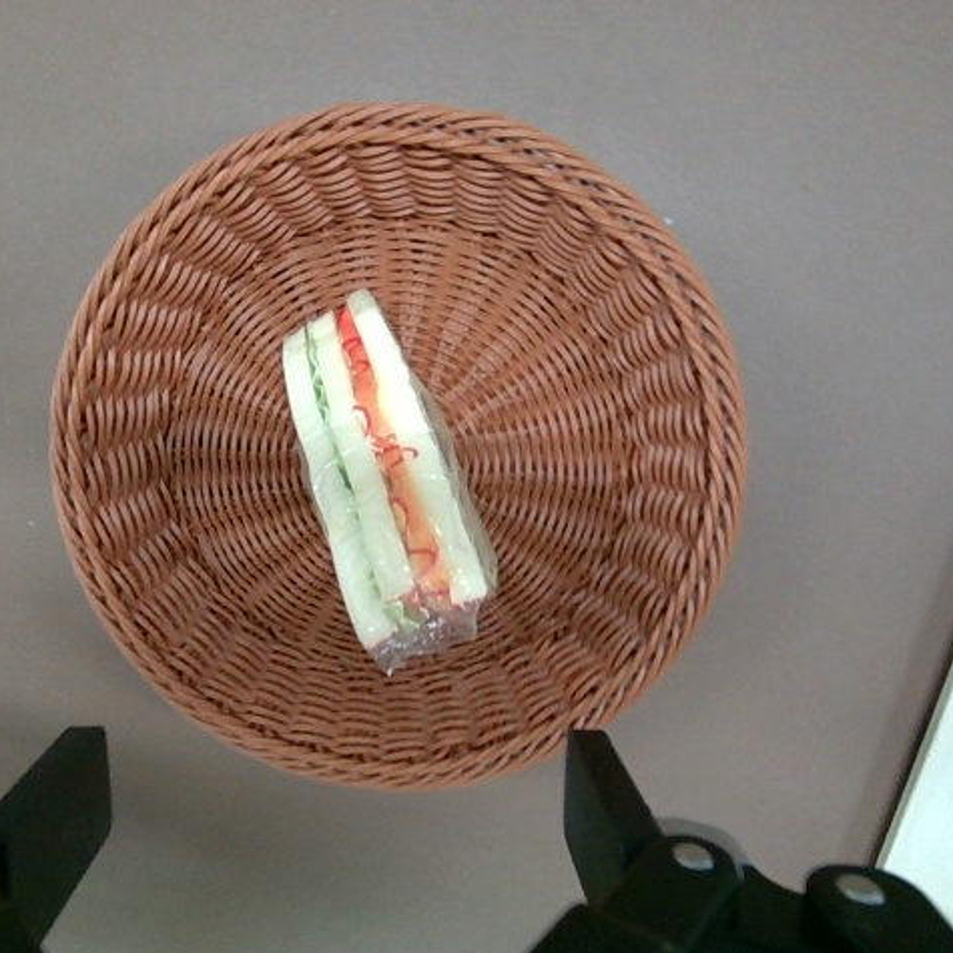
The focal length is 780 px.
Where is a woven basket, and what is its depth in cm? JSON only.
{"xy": [552, 315], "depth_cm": 34.9}
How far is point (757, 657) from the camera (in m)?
0.396
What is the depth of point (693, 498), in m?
0.329
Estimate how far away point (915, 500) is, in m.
0.375
